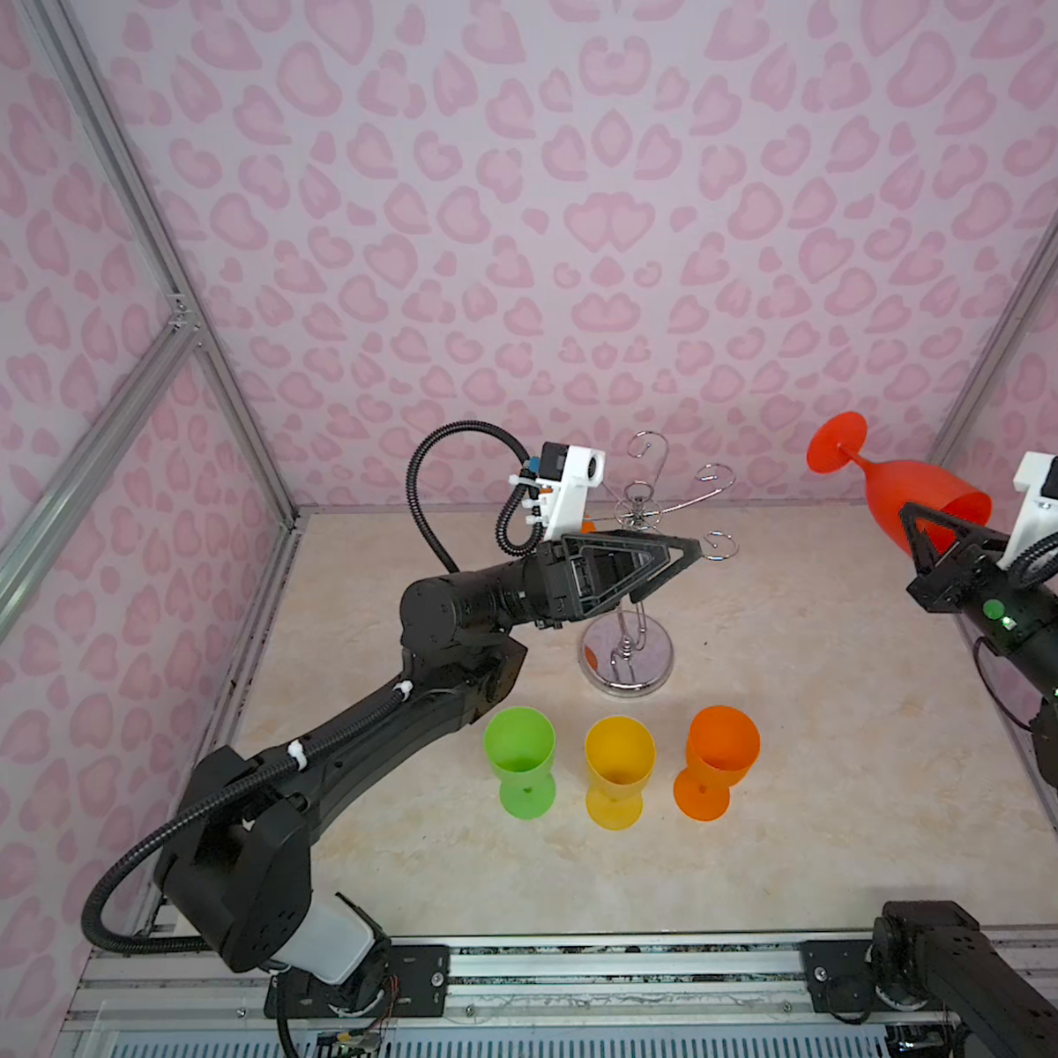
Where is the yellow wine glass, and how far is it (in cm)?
(621, 753), 81.3 cm
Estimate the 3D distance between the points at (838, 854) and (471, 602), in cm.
63.6
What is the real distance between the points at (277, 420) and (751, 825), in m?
0.966
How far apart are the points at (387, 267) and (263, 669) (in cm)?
62.7
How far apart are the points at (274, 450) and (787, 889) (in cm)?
104.8
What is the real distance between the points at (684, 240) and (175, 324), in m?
0.710
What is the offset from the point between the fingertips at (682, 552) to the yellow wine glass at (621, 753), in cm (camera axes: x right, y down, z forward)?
-2.4, 24.3, 30.0
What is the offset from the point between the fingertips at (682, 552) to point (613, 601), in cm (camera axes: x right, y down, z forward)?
-5.6, 3.7, -2.4
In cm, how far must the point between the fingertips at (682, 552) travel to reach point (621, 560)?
8.1
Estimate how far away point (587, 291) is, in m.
0.954
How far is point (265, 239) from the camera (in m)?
0.892
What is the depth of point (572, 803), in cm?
88.3
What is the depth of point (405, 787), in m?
0.897
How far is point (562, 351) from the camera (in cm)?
103.1
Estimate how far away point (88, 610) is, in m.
0.781
